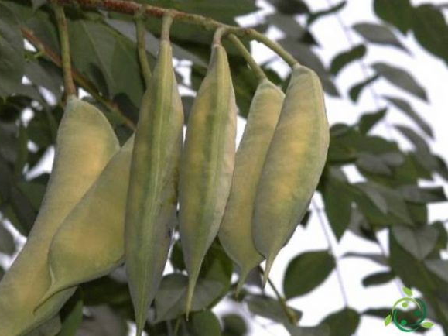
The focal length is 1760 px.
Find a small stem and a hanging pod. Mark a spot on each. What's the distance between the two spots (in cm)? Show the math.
Small stem: at (141, 46), depth ≈ 82.2 cm
Hanging pod: at (207, 163), depth ≈ 73.8 cm
Difference across the image ≈ 6.2 cm
Depth difference = 82.2 − 73.8 = 8.4 cm
Total distance = √(difference across the image² + depth difference²) = √(6.2² + 8.4²) = 10.4 cm
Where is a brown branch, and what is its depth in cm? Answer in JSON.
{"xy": [76, 76], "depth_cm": 96.5}
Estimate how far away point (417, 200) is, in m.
1.077
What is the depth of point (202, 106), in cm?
75.3
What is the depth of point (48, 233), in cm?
76.0
